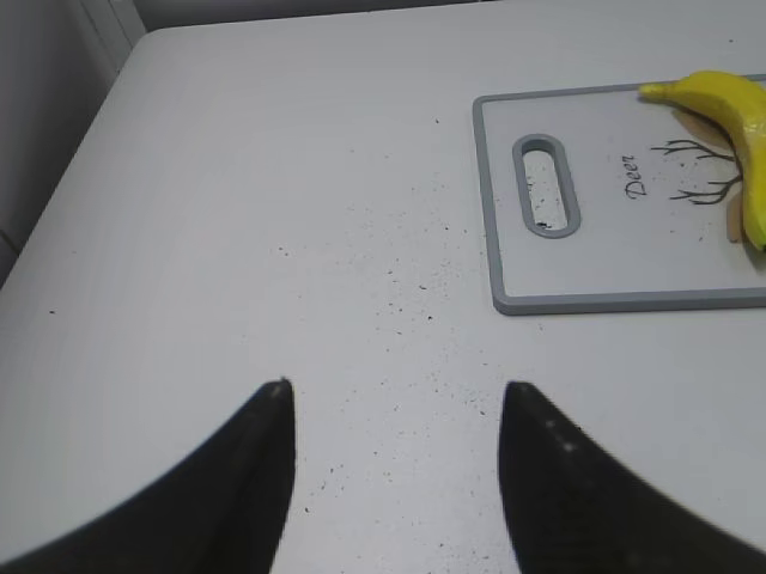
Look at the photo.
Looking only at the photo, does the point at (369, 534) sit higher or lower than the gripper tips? lower
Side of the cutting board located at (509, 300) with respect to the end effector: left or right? right
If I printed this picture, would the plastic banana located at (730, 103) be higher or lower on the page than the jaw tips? higher
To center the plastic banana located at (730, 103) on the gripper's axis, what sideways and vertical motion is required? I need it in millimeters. 250 right; 34 up
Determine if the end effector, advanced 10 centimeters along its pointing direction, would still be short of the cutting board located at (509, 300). yep
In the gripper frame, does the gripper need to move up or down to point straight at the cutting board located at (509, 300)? down
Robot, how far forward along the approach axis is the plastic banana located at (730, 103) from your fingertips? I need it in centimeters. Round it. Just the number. 35
